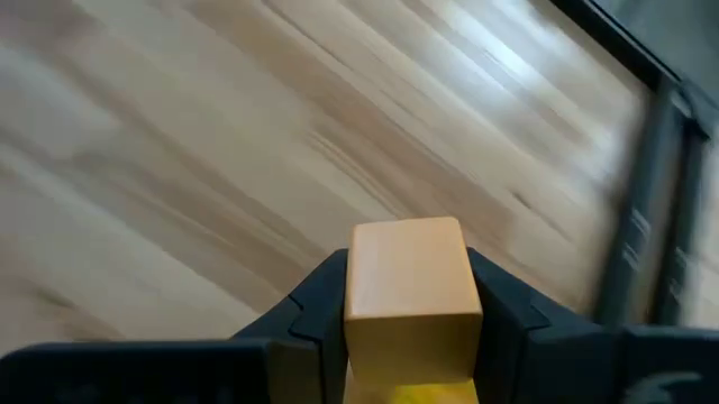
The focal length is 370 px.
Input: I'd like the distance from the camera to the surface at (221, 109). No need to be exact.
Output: The depth is 24 cm.
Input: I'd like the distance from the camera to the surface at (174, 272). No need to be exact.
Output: The depth is 20 cm.
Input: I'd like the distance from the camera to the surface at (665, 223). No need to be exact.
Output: The depth is 35 cm.
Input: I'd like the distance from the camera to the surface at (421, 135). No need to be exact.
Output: The depth is 28 cm.
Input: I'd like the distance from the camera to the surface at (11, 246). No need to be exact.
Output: The depth is 18 cm.
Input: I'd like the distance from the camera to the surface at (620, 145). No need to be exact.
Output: The depth is 36 cm.
